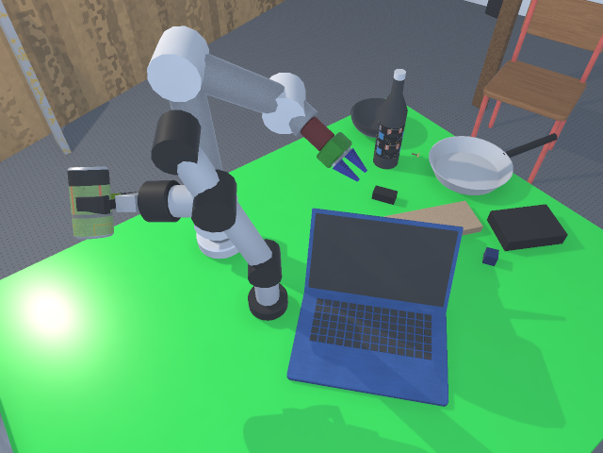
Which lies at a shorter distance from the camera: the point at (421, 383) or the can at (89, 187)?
the can at (89, 187)
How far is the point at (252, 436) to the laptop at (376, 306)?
about 39.2 centimeters
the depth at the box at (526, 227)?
about 122.2 centimeters
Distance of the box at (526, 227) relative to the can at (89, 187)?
about 102.9 centimeters
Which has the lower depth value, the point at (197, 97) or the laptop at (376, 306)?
the point at (197, 97)
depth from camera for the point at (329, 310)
about 108.8 centimeters
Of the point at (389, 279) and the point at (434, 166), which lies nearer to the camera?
the point at (389, 279)
